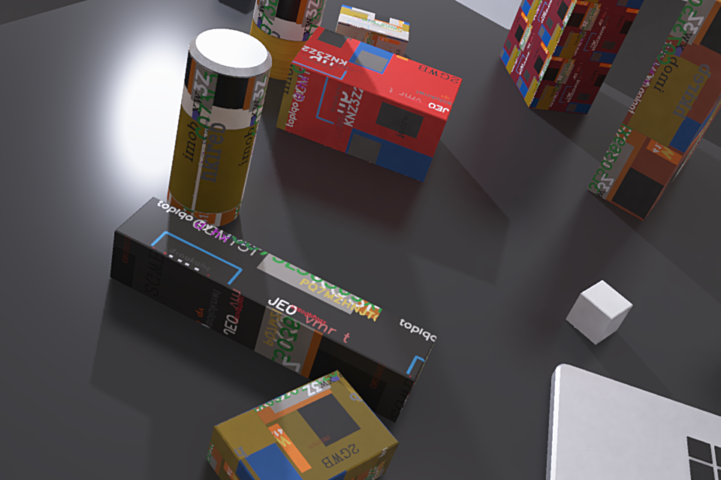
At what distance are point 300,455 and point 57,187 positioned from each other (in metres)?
0.282

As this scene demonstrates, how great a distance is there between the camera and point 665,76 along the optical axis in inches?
28.06

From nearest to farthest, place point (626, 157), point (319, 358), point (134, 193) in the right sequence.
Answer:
point (319, 358) → point (134, 193) → point (626, 157)

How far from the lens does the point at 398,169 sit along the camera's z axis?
739 mm

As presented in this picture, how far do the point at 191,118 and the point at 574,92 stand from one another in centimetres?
44.9

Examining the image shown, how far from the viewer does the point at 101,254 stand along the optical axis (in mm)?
587

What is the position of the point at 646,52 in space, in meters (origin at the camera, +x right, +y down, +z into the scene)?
(0.881, -0.578, 2.739)

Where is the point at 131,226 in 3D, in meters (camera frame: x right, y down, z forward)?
(-0.143, -0.009, 0.553)

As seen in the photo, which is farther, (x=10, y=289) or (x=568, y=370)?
(x=568, y=370)

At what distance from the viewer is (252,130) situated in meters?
0.587

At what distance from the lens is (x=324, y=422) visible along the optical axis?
491 mm

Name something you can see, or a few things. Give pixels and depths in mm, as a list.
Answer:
- box (374, 29): 856 mm

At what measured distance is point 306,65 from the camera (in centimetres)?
70.8

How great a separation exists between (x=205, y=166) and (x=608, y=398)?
30.9 cm

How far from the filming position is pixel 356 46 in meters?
0.753

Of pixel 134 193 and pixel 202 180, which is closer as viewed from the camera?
pixel 202 180

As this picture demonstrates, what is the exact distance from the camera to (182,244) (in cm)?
55.2

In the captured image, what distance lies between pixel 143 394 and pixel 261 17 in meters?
0.388
